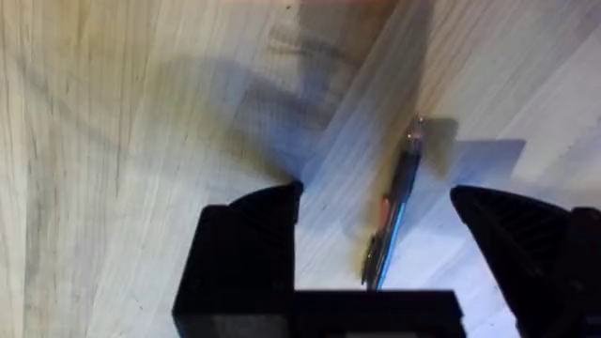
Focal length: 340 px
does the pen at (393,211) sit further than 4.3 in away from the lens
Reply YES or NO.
YES.

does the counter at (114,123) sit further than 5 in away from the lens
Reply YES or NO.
YES.

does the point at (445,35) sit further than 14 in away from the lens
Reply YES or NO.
NO.

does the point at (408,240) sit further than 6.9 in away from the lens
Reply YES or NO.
YES.

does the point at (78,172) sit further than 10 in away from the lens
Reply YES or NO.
NO.

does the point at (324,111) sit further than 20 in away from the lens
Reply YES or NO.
NO.

